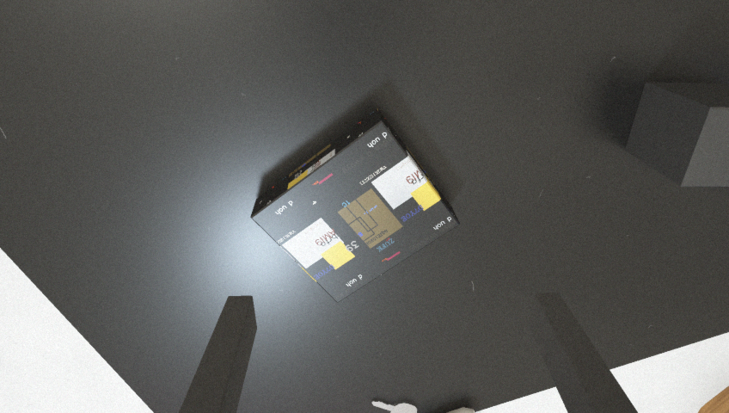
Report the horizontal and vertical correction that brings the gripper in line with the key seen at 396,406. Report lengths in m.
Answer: Right: 0.02 m, down: 0.24 m
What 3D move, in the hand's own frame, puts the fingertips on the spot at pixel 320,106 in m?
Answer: Left: 0.03 m, up: 0.00 m, forward: 0.16 m
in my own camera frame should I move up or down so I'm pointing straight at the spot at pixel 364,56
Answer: Up
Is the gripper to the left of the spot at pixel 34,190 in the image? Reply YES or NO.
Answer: NO
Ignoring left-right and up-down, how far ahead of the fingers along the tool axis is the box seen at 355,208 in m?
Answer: Roughly 0.14 m
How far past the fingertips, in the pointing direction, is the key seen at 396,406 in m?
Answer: Roughly 0.15 m
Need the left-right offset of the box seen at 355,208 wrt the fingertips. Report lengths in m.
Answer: Left: 0.01 m
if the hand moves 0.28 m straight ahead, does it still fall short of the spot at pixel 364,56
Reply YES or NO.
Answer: NO
